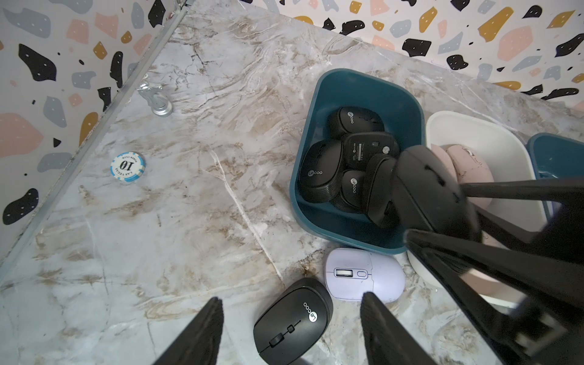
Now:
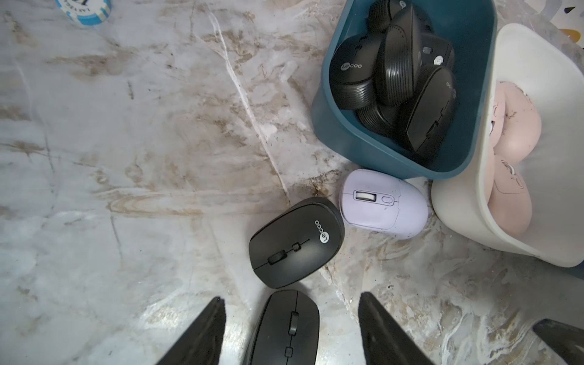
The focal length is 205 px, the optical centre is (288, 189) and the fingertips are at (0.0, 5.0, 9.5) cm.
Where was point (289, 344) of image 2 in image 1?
out of view
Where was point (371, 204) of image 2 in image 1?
[349, 280]
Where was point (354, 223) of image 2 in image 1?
[339, 297]
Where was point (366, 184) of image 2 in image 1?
[343, 262]
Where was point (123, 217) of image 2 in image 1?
[156, 322]
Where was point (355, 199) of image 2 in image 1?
[336, 276]
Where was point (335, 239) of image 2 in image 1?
[322, 316]
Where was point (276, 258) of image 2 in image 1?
[275, 340]
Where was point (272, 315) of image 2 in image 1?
out of view
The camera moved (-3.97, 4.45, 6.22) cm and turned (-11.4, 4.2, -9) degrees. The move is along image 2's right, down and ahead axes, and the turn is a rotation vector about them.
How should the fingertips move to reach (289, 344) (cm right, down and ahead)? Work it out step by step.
Match in image 1: out of view, so can't triangulate
Depth by eye ≈ 17.2 cm
Right of the camera ≈ 0.0 cm
Down from the camera ≈ 12.2 cm
Offset = (right, down, depth) - fingertips = (0.0, 12.2, 17.2) - (0.0, 5.0, 9.5) = (0.0, 7.2, 7.7) cm
Between the fingers? no
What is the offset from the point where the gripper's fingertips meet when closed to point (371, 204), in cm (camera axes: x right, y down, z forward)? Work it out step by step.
Match in image 1: (349, 280)
Lens distortion: small
Corrected for the turn = (349, 280) rotated by (11.4, -4.2, 9) degrees = (319, 240)
Disparity in x = 319 - 371 = -52 px
Pixels from centre = 319 - 288 = 31 px
Depth = (focal length × move right - pixels from centre × move ahead) / disparity = (205 × (-3.97) - 31 × 6.22) / (-52) = (-813.85 - 192.82) / (-52) = -1006.67 / (-52) = 19.4 cm
Right of the camera = (x - centre x) × depth / focal length = (371 - 288) × 19.4 / 205 = 7.9 cm
Down from the camera = (y - centre y) × depth / focal length = (204 - 189) × 19.4 / 205 = 1.4 cm
Offset = (right, down, depth) - fingertips = (7.9, 1.4, 19.4) - (0.0, 5.0, 9.5) = (7.9, -3.6, 9.9) cm
Between the fingers? no
